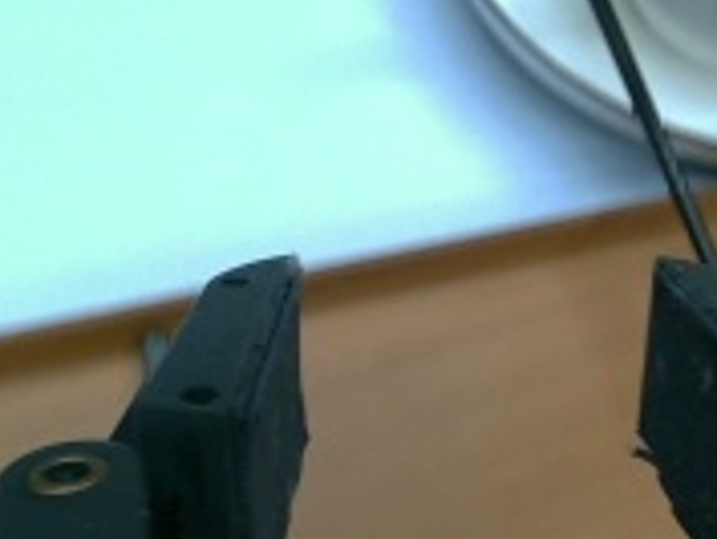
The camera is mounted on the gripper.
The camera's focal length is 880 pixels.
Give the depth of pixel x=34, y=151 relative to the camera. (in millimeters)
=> 228
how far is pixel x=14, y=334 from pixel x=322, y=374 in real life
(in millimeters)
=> 66
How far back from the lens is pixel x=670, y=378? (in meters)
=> 0.098
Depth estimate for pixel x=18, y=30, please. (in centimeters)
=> 24.5
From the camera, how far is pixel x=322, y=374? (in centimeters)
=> 20.4
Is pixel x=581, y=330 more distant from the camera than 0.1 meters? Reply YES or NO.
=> YES
